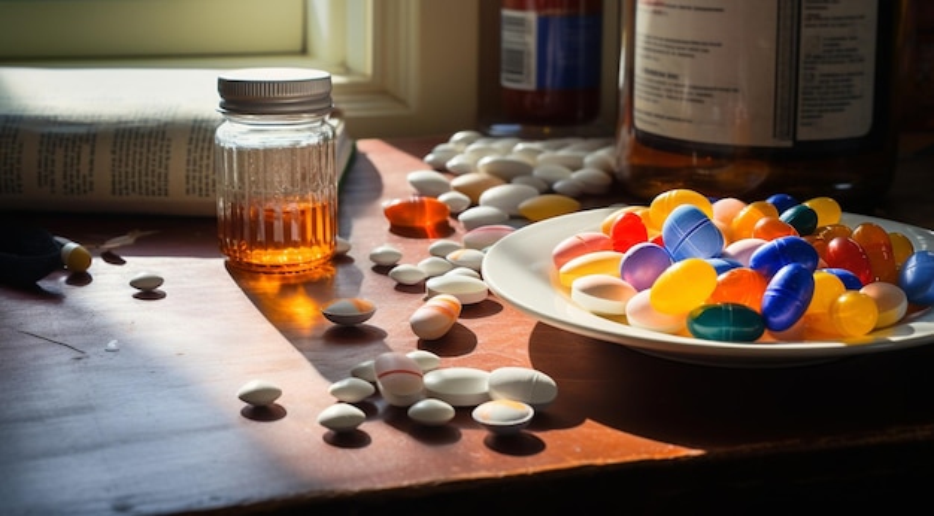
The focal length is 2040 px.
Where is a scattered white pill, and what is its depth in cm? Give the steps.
Location: (522, 387)
Edge pixels: (488, 379), (557, 392)
Size in pixels = sqrt((557 - 488)**2 + (392 - 379)**2) = 70 px
True size ~ 1.8 cm
Depth = focal length * true size / size in pixels = 2040 * 1.8 / 70 = 52.5 cm
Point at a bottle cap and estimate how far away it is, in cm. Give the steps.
Location: (275, 91)
Edge pixels: (218, 91), (330, 93)
Size in pixels = sqrt((330 - 218)**2 + (93 - 91)**2) = 112 px
True size ~ 3.5 cm
Depth = focal length * true size / size in pixels = 2040 * 3.5 / 112 = 63.8 cm
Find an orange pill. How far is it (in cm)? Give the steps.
Location: (418, 216)
Edge pixels: (384, 211), (449, 224)
Size in pixels = sqrt((449 - 384)**2 + (224 - 211)**2) = 66 px
True size ~ 2.3 cm
Depth = focal length * true size / size in pixels = 2040 * 2.3 / 66 = 71.1 cm
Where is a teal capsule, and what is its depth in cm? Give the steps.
Location: (725, 322)
Edge pixels: (688, 319), (764, 325)
Size in pixels = sqrt((764 - 688)**2 + (325 - 319)**2) = 76 px
True size ~ 2.0 cm
Depth = focal length * true size / size in pixels = 2040 * 2.0 / 76 = 53.7 cm
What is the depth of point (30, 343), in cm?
57.3
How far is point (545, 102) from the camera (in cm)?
86.0
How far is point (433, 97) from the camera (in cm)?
89.6
